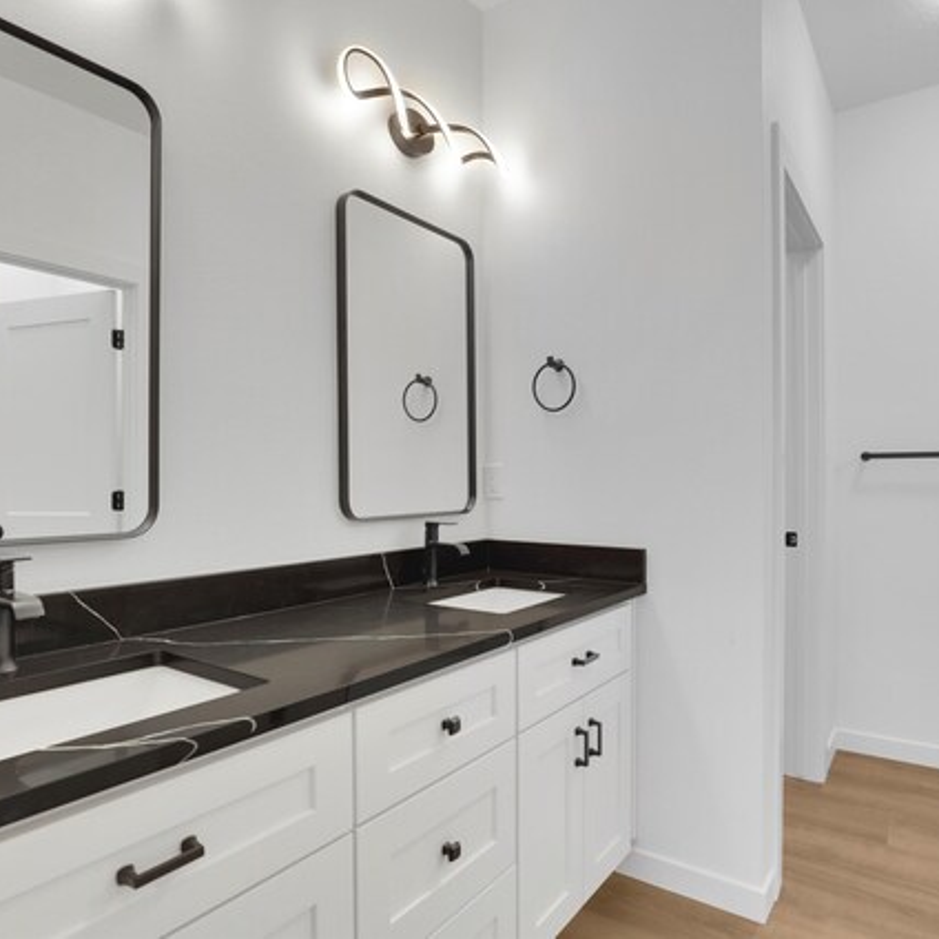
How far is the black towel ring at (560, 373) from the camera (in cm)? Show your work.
Endpoints: (553, 355), (553, 413)
Real size ≈ 17.6 cm
Size in the image = 413 − 355 = 58 px
Focal length ≈ 740 px
Depth = focal length × real size ÷ size in the image = 740 × 17.6 ÷ 58 = 224.6 cm
